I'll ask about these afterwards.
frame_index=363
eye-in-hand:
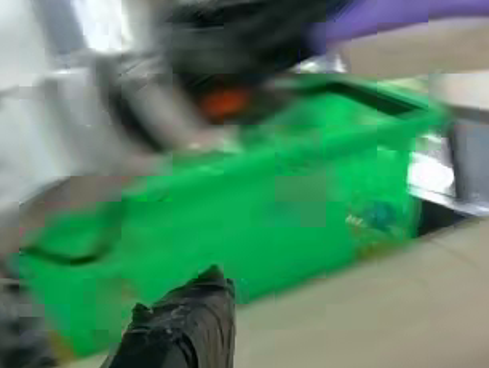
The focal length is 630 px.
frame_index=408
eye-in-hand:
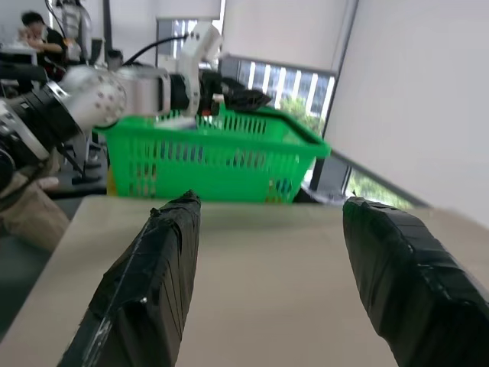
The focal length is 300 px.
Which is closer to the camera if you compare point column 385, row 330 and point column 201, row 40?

point column 385, row 330

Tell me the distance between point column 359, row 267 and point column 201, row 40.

38.9 centimeters

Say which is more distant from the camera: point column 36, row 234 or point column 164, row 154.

point column 36, row 234

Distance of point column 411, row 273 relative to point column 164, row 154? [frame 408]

46.3 centimeters

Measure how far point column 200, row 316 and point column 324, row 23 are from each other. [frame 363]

18.9 centimeters

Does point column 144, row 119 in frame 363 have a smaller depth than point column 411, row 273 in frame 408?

nope

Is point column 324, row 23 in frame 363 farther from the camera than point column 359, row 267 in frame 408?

yep

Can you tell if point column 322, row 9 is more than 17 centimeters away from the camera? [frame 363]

yep

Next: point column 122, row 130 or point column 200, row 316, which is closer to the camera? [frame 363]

point column 200, row 316

